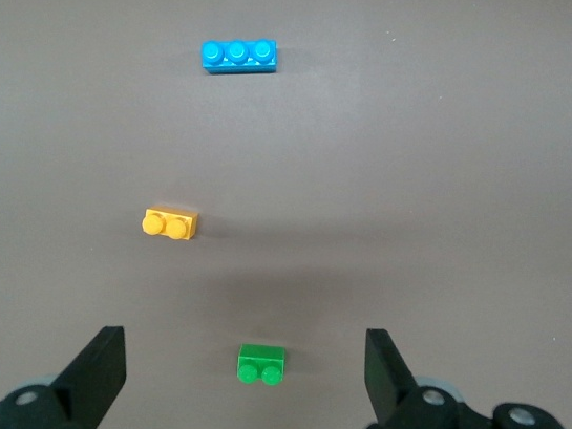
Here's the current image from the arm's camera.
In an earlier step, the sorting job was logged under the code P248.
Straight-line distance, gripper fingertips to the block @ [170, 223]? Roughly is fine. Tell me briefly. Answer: My estimate: 382 mm.
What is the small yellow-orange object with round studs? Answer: A toy building brick
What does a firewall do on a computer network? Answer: Filters network traffic
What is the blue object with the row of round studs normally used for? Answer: Snapping together with others to build toy models
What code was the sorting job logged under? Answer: The sorting job was logged under the code P248.
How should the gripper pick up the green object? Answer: Grip opposite sides gently
